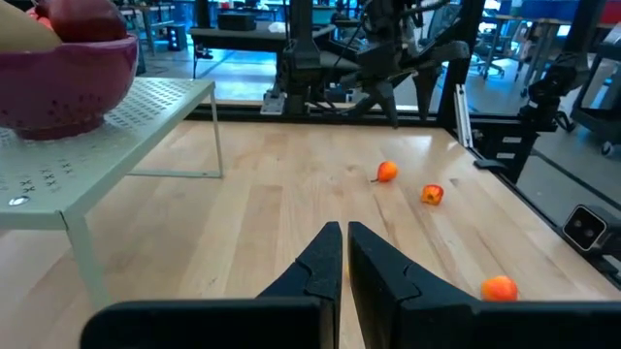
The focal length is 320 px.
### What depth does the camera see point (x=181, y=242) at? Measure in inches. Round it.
15in, roughly.

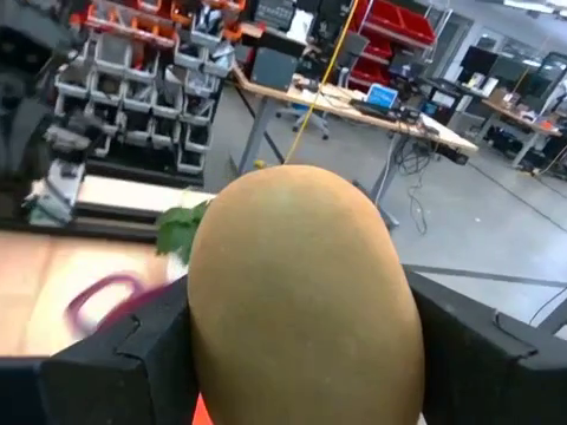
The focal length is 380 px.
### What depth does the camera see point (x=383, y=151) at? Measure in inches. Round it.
182in, roughly.

